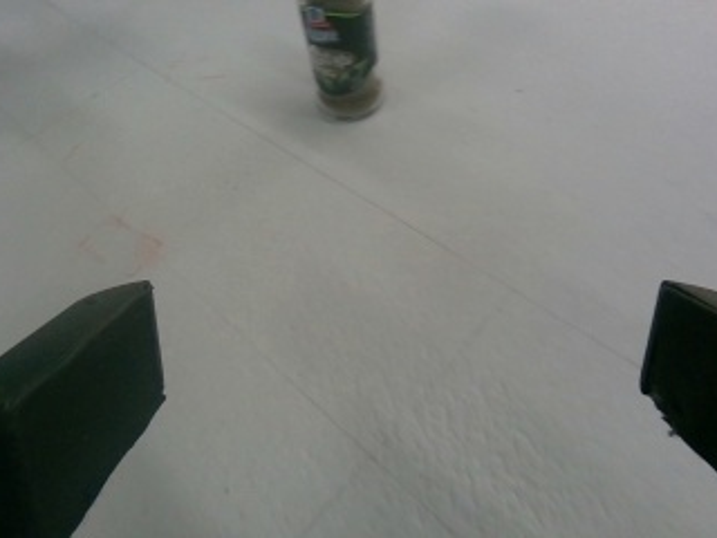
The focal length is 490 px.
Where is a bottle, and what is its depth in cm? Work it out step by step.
Position in the image: (355, 75)
Edges: (312, 62), (377, 54)
Apparent span = sqrt((377 - 312)^2 + (62 - 54)^2) = 65 px
Real span ≈ 3.5 cm
Distance = focal length * real span / apparent span = 490 * 3.5 / 65 = 26.4 cm
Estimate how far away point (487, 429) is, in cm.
18.2
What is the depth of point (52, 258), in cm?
25.9
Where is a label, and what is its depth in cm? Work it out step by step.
Position in the image: (341, 36)
Edges: (311, 51), (376, 49)
Apparent span = sqrt((376 - 311)^2 + (51 - 49)^2) = 65 px
Real span ≈ 3.5 cm
Distance = focal length * real span / apparent span = 490 * 3.5 / 65 = 26.4 cm
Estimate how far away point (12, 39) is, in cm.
39.7
